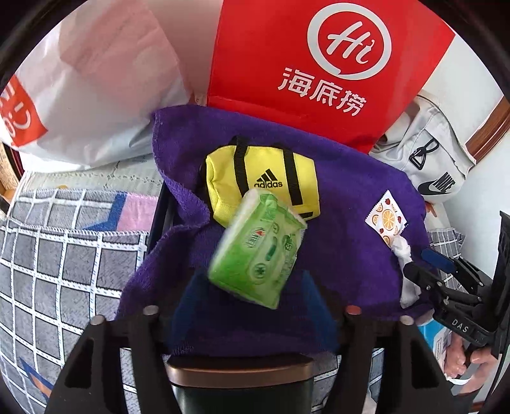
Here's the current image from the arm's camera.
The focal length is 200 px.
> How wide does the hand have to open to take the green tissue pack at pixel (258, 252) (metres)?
Close to 0.053 m.
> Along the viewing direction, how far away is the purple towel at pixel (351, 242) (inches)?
That's 7.5 in.
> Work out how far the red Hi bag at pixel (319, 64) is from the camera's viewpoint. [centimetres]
Depth: 12.7 cm.
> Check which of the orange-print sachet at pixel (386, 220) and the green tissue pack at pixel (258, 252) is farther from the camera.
The orange-print sachet.
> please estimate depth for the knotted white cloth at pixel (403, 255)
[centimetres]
Depth: 18.8 cm.
